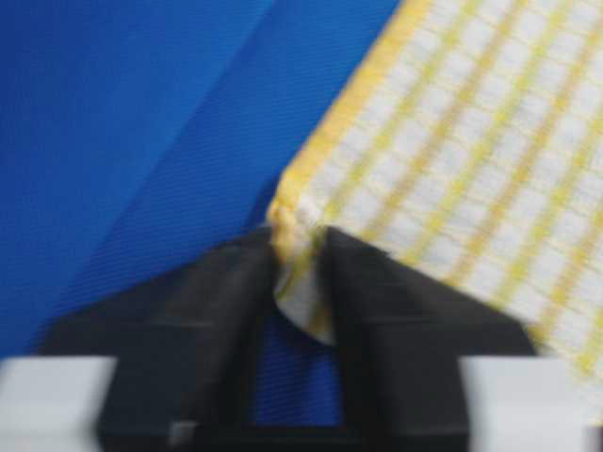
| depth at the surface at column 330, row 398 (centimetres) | 16 |
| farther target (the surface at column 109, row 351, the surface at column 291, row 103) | surface at column 291, row 103 |
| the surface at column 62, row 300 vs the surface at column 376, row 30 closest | surface at column 62, row 300 |
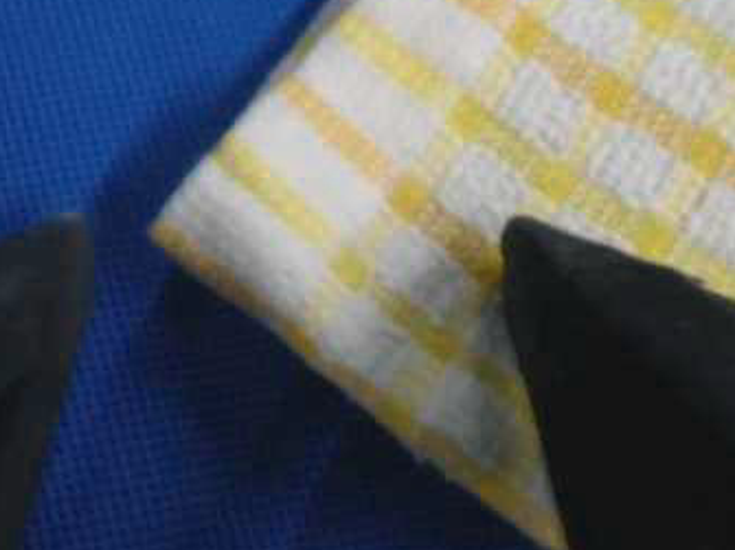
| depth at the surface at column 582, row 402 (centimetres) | 14 |
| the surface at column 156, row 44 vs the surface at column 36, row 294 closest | surface at column 36, row 294 |
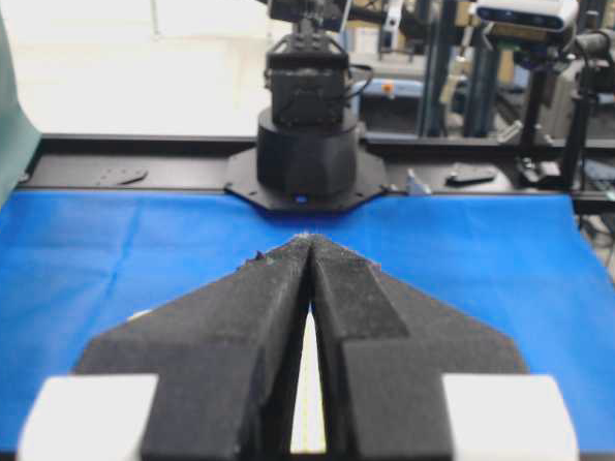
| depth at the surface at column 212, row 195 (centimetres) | 77 |
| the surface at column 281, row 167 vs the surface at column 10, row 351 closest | surface at column 10, row 351 |
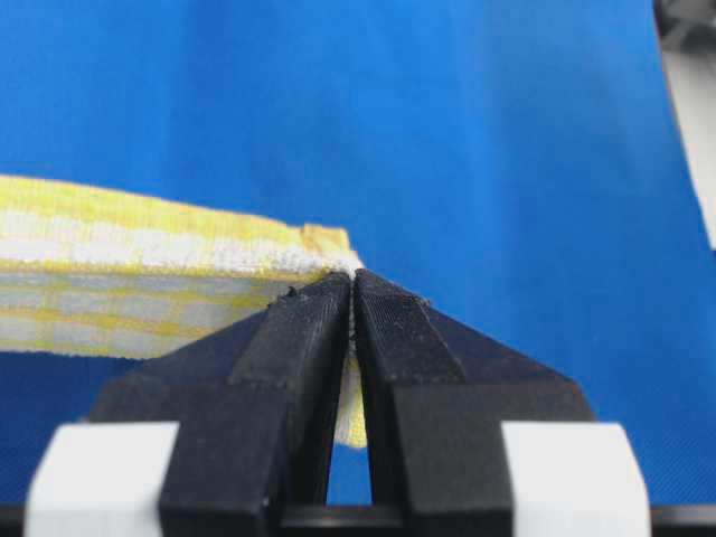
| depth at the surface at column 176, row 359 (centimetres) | 10 |
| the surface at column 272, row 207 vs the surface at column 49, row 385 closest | surface at column 49, row 385 |
